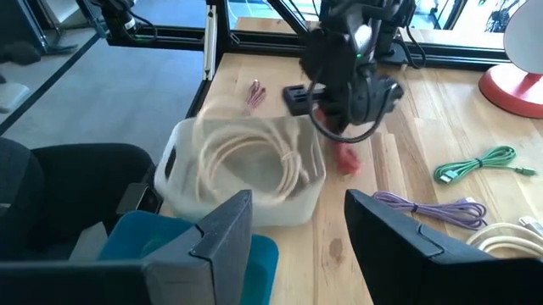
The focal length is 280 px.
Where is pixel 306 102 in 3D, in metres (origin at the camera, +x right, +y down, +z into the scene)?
(0.041, -0.069, 0.376)

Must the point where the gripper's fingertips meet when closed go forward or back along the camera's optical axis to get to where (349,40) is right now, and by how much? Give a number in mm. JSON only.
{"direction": "forward", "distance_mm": 168}

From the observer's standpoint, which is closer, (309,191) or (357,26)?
(357,26)

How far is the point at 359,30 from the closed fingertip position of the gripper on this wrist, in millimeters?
248

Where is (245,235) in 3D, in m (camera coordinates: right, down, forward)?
(-0.010, 0.027, 0.091)

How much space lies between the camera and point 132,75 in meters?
1.869

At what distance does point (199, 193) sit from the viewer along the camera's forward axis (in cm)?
35.1

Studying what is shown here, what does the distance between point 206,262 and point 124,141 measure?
1.639 meters

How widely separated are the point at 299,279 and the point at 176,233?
0.523 feet

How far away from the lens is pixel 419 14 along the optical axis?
106.80 inches

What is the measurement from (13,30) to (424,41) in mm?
2727

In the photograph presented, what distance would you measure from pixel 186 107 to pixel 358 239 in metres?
1.707

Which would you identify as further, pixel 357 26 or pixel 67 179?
pixel 67 179

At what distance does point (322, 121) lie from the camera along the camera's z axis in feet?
1.266

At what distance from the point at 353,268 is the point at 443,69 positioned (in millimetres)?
515

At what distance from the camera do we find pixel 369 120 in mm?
354

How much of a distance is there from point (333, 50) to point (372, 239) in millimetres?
251

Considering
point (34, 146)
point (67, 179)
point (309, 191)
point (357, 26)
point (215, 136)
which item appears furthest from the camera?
point (34, 146)

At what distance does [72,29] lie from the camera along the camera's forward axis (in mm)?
2277

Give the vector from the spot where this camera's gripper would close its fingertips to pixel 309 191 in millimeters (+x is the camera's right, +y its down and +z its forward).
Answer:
(30, 29, 230)

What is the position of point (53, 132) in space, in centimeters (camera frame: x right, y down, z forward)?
(-125.1, -11.6, 151.6)

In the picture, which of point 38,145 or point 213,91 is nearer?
point 213,91

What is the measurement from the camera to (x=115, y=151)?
629 mm

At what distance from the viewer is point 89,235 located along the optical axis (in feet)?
1.932

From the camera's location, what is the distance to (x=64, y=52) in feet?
6.701

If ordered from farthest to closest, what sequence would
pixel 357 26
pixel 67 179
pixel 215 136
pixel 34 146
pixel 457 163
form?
pixel 34 146, pixel 67 179, pixel 457 163, pixel 215 136, pixel 357 26

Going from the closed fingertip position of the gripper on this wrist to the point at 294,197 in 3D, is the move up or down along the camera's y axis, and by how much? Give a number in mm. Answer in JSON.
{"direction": "down", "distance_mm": 37}
